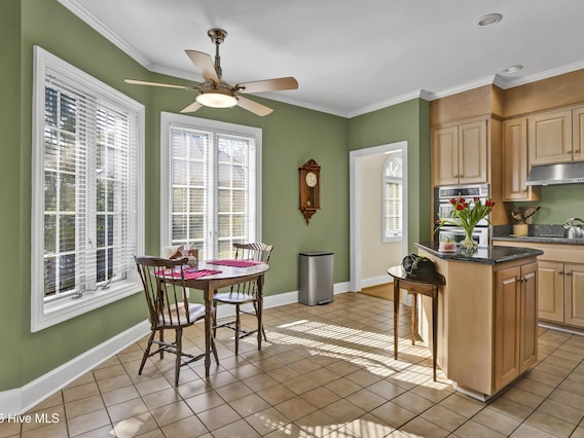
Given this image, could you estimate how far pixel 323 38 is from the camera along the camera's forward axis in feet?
11.0

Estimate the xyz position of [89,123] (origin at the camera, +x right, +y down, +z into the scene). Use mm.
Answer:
(-1742, -821, 3076)

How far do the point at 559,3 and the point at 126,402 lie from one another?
173 inches

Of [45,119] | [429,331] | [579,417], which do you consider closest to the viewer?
[579,417]

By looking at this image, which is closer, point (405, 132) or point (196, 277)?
point (196, 277)

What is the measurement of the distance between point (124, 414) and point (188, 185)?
2582 mm

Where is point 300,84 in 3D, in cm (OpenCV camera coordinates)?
(12, -174, 460)

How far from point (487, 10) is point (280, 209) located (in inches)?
126

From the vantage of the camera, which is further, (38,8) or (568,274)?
(568,274)

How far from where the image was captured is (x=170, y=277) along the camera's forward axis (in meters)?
2.76

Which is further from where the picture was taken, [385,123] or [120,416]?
[385,123]

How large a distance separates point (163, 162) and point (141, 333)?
1867mm

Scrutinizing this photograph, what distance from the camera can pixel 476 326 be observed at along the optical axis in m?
2.43

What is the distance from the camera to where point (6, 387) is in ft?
7.51

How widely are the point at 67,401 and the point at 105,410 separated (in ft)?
1.14

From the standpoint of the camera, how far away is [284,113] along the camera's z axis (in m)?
5.10

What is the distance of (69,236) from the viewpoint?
2.87 meters

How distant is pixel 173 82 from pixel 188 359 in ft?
9.92

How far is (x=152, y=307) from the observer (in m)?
2.78

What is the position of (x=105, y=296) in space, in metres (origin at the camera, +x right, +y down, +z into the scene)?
(-1.65, 0.69, 3.15)

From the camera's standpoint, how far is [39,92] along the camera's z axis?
2486 millimetres

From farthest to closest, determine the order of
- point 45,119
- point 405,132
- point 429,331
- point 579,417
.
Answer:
point 405,132, point 429,331, point 45,119, point 579,417

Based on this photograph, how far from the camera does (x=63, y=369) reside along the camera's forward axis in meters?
2.69
